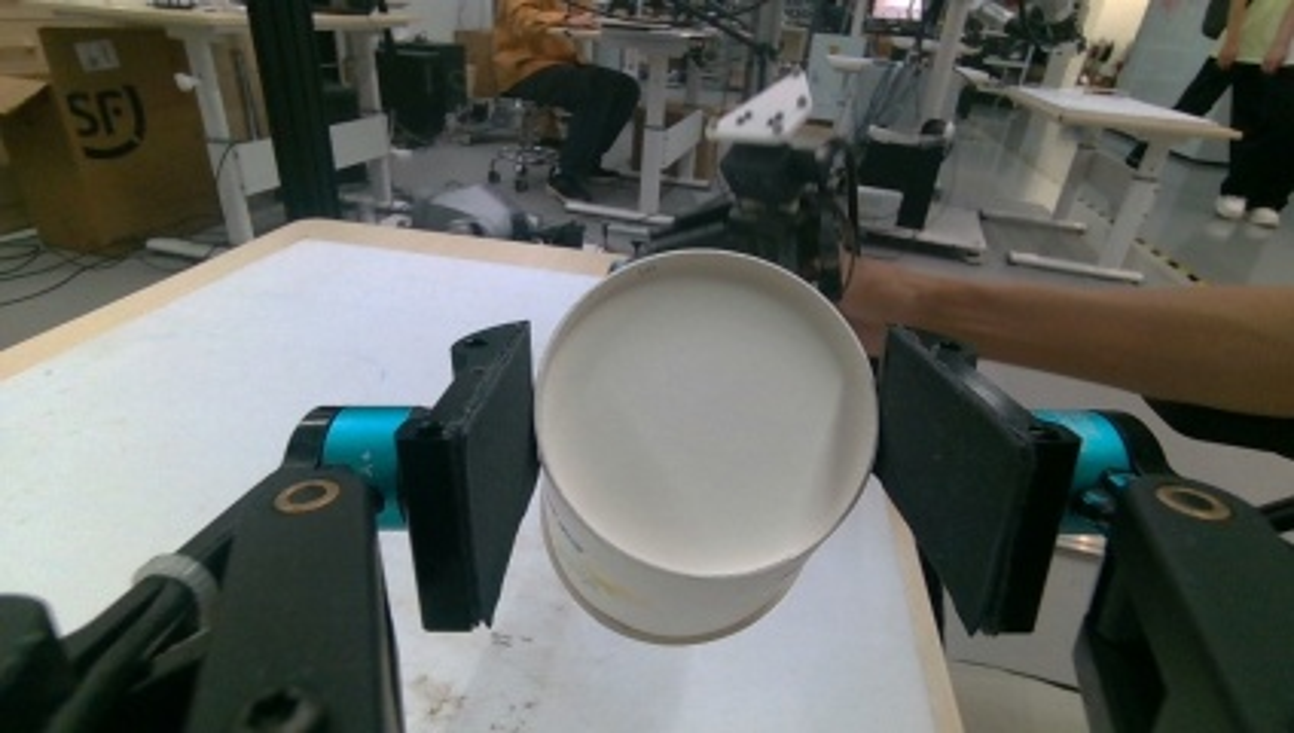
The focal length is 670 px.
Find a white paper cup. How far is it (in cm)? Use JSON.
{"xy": [706, 392], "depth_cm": 9.9}
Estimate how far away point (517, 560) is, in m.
0.29
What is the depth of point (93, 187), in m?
1.92
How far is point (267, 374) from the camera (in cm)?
41.1
